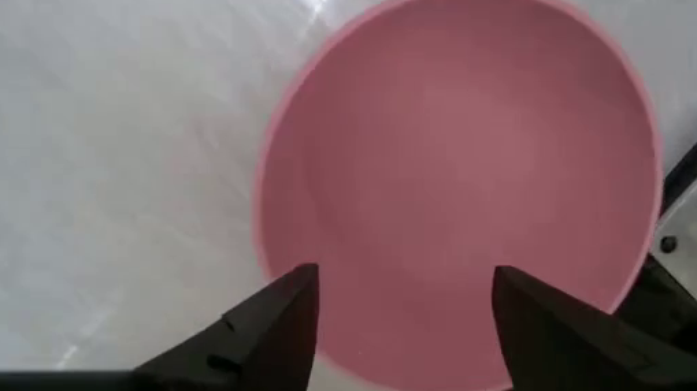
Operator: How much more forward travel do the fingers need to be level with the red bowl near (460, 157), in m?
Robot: 0.113m
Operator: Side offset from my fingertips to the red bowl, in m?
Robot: 0.036m to the right
